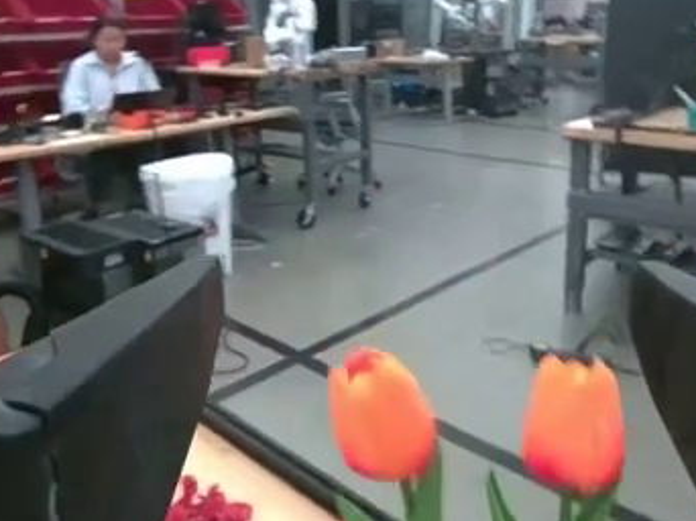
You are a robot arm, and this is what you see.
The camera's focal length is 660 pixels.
Could you estimate how far the orange tulip near (385, 422) is from the camera?

221 mm

Estimate the sideways and vertical offset of the orange tulip near (385, 422) from the gripper's line of sight.

Left: 3 mm / down: 102 mm

